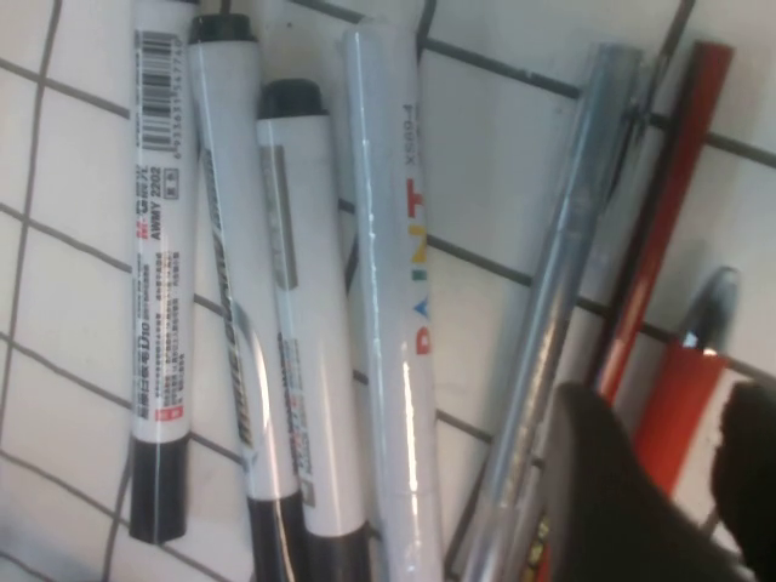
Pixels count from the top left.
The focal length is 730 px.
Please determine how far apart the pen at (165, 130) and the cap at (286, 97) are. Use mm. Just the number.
33
